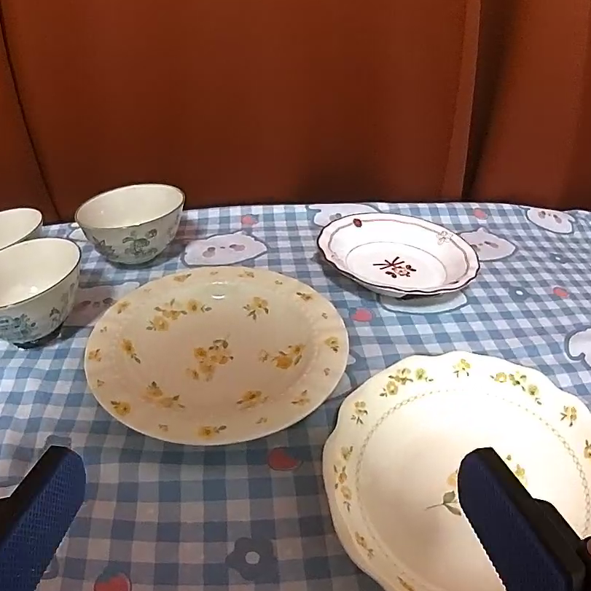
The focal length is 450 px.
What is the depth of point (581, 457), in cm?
25.3
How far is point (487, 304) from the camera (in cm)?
43.5
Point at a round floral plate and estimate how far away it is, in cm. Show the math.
Pixel: (207, 354)
Edges: (84, 356), (347, 356)
Size in pixels = 347 - 84 = 263 px
Physical size ~ 19.8 cm
Distance = focal length * physical size / size in pixels = 450 * 19.8 / 263 = 33.9 cm
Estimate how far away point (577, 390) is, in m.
0.332
